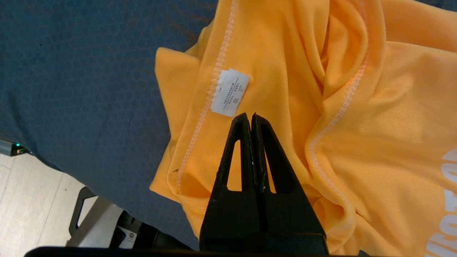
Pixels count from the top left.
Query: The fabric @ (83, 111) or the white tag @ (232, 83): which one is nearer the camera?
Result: It looks like the white tag is nearer.
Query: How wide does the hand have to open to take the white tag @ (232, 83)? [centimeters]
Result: Just about 1.8 cm.
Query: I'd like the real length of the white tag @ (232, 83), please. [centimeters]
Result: around 3.0 cm
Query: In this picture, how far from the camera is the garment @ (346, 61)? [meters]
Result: It's roughly 0.145 m from the lens.
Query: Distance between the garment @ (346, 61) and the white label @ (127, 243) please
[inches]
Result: approx 28.5 in
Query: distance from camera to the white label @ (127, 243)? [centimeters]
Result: Somewhere near 65.3 cm.
